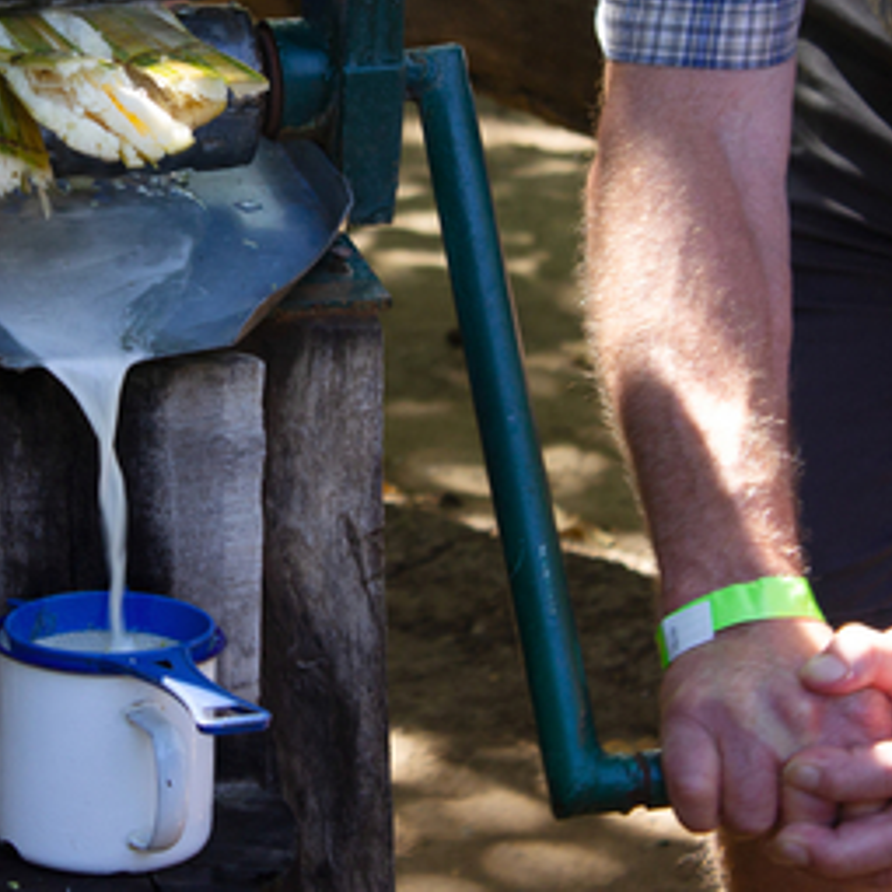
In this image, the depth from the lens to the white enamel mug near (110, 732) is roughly 1.26 meters.
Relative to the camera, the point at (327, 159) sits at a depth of 1.42 meters.
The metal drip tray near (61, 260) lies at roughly 1.37 meters from the camera.
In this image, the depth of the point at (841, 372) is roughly 2.07 meters.
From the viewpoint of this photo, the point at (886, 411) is 2.06 meters away.
